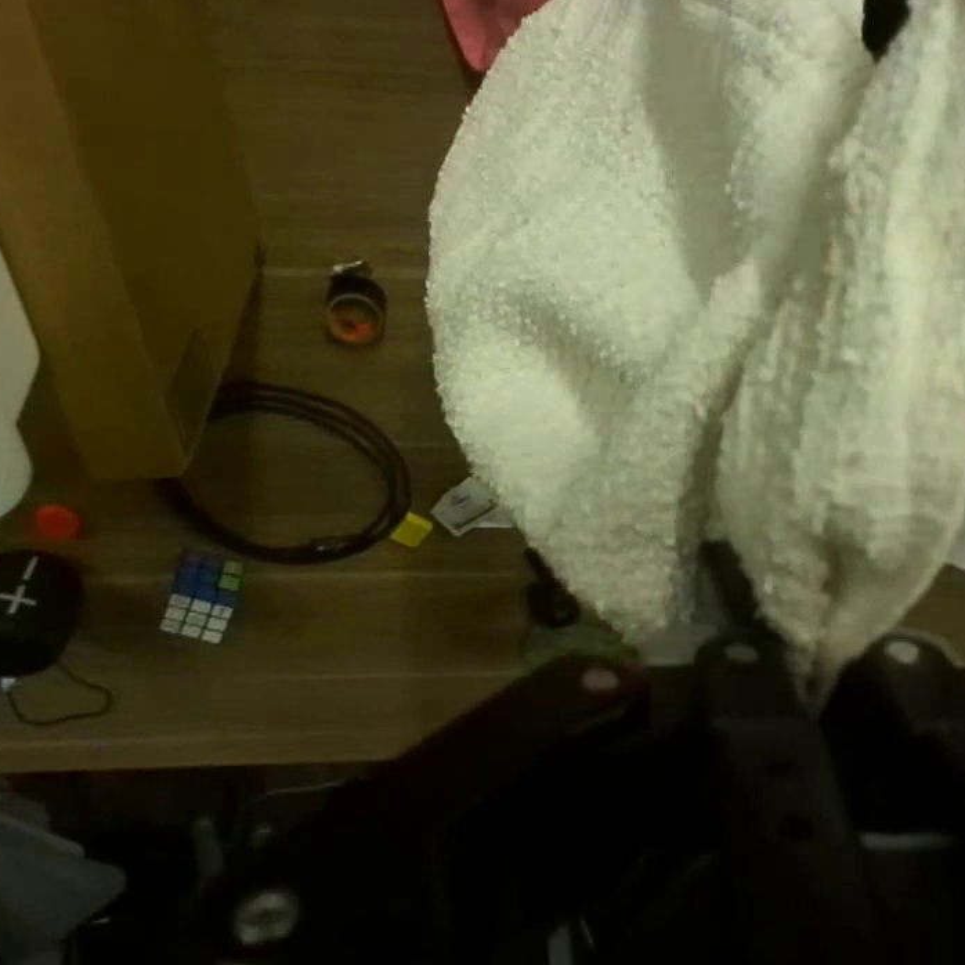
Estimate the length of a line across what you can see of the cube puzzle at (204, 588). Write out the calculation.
Physical span ~ 8.1 cm
Opposite edges: (191, 639), (214, 556)
Span in the image = sqrt((214 - 191)**2 + (639 - 556)**2) = 86 px
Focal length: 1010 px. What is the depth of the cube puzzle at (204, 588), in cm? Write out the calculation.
Distance = focal length * physical span / span in the image = 1010 * 8.1 / 86 = 95.1 cm
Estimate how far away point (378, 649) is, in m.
1.082
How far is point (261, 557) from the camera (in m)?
0.978
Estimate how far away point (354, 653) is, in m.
1.084
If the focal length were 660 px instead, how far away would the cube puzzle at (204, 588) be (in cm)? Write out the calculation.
Distance = focal length * physical span / span in the image = 660 * 8.1 / 86 = 62.2 cm
